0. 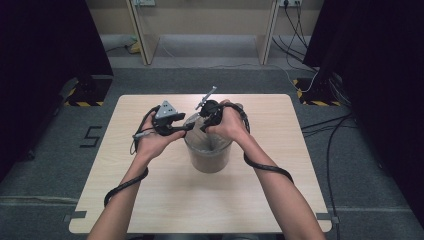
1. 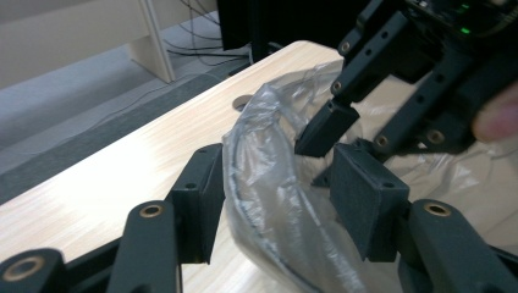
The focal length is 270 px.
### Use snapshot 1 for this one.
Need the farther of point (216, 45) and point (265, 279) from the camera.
point (216, 45)

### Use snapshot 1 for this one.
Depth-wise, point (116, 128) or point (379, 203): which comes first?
point (379, 203)

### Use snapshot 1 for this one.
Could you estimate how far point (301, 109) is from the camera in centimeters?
18 cm

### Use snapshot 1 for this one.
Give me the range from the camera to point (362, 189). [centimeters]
8 cm

